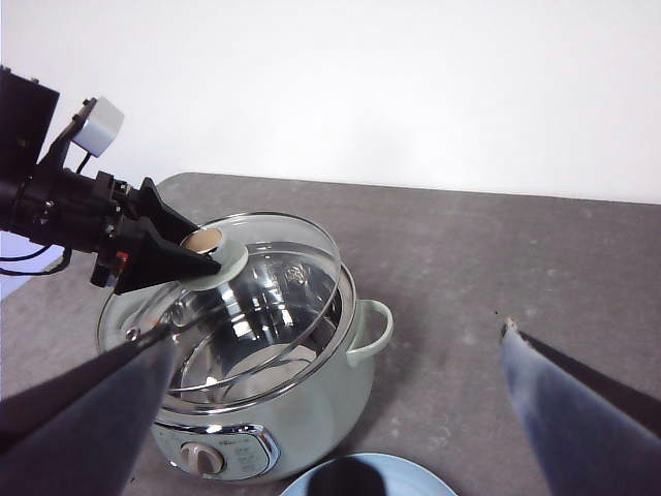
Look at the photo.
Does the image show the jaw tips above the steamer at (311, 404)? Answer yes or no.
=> Yes.
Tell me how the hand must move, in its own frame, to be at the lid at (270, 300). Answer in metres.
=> 0.082 metres left, 0.192 metres down, 0.386 metres forward.
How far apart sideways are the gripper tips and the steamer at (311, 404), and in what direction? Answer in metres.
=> 0.023 metres left.
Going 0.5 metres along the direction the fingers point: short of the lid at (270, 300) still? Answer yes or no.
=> No.
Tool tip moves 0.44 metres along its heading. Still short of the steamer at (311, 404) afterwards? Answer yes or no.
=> No.
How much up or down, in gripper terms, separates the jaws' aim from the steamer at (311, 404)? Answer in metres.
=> 0.206 metres down.
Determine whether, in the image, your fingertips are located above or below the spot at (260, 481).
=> Above.
